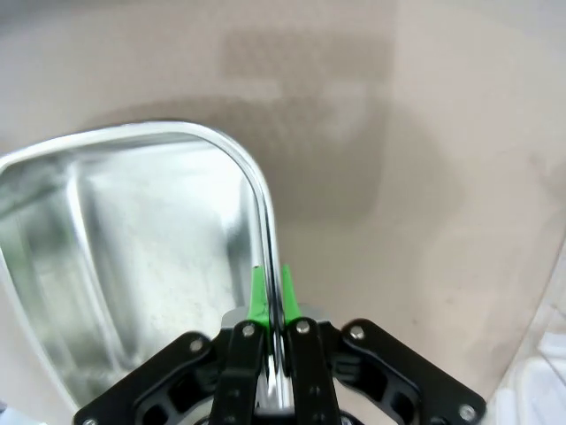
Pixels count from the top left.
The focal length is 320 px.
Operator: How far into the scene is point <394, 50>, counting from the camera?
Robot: 13.4 centimetres
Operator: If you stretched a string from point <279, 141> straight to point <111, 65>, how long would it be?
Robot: 10.3 centimetres
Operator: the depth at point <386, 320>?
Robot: 19.1 centimetres
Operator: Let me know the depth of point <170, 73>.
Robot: 14.5 centimetres
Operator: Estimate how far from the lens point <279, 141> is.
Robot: 15.5 centimetres
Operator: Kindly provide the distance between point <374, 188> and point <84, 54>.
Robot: 17.9 centimetres
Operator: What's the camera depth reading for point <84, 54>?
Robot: 14.1 centimetres
